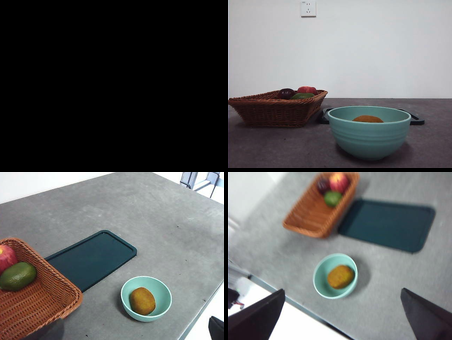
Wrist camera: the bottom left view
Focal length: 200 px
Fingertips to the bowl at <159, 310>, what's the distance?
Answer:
~352 mm
